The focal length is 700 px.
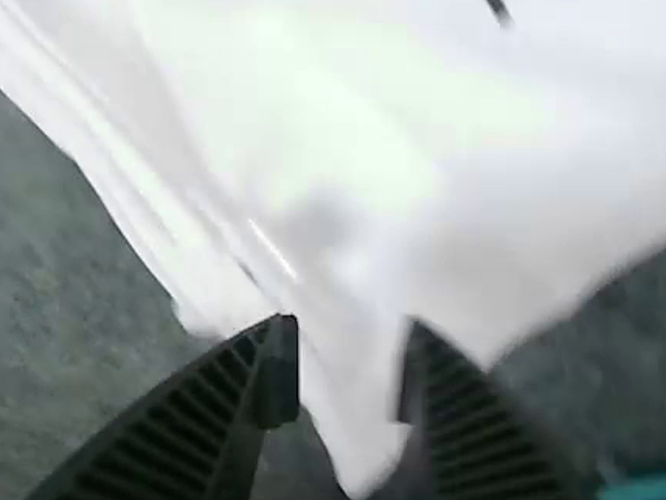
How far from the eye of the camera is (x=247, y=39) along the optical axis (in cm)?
16.7

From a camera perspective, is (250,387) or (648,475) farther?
(648,475)

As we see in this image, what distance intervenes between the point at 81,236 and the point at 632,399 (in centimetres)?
16.9

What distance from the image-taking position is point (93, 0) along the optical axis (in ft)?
0.54

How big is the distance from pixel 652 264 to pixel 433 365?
0.11m

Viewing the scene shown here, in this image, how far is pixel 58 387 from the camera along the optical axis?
0.712ft

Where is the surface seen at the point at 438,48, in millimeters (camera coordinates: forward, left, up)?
(167, -26, 49)

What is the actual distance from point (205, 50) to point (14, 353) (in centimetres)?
11.0

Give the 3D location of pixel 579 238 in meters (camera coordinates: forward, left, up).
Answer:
(0.189, -0.067, 0.003)

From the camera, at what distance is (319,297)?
0.20 metres

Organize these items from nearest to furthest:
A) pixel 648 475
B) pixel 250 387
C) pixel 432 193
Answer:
pixel 250 387 → pixel 432 193 → pixel 648 475

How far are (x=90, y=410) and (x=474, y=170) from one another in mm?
138

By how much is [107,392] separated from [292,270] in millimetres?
72

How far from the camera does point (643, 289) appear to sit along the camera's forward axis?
0.20m

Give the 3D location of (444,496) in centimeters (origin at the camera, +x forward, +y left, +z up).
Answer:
(8.8, -1.4, -3.0)

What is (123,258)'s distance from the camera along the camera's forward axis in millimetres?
196

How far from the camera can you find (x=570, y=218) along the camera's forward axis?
18.7cm

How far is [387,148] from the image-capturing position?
17.9 centimetres

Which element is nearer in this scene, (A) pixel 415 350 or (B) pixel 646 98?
(A) pixel 415 350

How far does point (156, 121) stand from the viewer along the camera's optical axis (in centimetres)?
17.7

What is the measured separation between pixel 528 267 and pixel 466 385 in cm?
9.3

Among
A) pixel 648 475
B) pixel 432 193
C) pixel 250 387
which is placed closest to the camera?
pixel 250 387

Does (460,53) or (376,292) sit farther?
(376,292)
